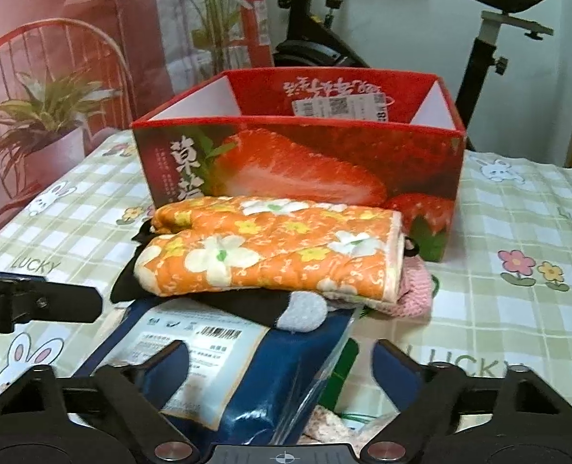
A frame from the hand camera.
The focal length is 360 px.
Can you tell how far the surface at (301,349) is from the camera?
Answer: approx. 0.177 metres
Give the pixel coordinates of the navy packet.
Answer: (293,358)
